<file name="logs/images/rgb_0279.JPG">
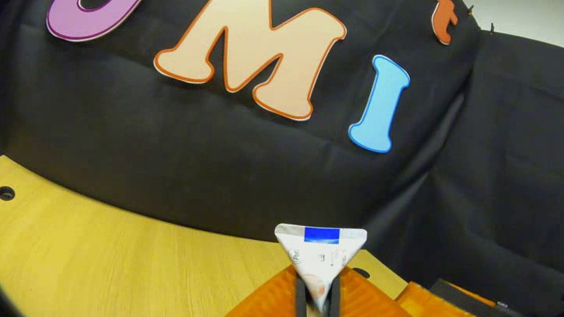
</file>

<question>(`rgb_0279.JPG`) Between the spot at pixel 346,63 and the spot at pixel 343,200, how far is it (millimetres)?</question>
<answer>378 millimeters</answer>
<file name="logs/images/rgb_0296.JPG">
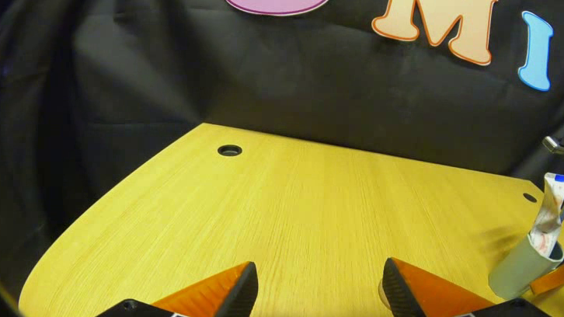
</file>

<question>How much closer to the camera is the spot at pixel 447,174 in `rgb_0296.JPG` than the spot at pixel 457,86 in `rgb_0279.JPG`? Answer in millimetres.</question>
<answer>111 millimeters</answer>
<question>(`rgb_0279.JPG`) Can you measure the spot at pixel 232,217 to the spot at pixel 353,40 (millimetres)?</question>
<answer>532 millimeters</answer>
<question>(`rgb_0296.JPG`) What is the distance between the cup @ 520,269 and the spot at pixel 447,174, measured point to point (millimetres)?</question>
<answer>432 millimeters</answer>
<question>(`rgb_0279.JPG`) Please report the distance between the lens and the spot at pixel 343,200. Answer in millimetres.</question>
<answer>609 millimeters</answer>
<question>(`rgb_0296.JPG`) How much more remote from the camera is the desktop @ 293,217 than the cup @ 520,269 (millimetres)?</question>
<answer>196 millimeters</answer>
